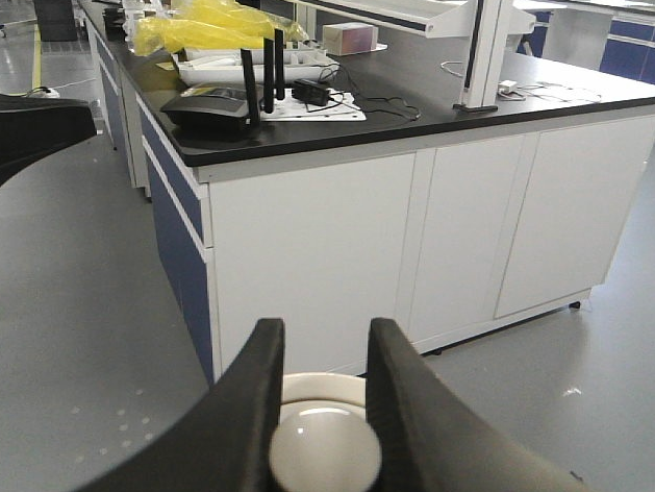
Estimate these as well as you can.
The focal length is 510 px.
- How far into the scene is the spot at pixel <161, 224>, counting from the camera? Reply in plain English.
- From the viewpoint of this photo, the spot at pixel <161, 224> is 173 cm away.
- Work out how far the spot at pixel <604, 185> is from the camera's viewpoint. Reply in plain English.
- The spot at pixel <604, 185> appears at a camera distance of 157 cm.
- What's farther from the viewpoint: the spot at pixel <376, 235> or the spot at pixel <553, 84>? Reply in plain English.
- In this photo, of the spot at pixel <376, 235> and the spot at pixel <553, 84>, the more distant one is the spot at pixel <553, 84>.
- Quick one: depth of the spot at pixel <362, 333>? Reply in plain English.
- In this image, the depth of the spot at pixel <362, 333> is roughly 143 cm.
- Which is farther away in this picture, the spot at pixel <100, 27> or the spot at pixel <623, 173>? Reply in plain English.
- Between the spot at pixel <100, 27> and the spot at pixel <623, 173>, the greater distance from the camera belongs to the spot at pixel <100, 27>.
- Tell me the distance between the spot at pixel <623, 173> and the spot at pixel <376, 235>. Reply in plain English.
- The distance of the spot at pixel <623, 173> from the spot at pixel <376, 235> is about 87 cm.
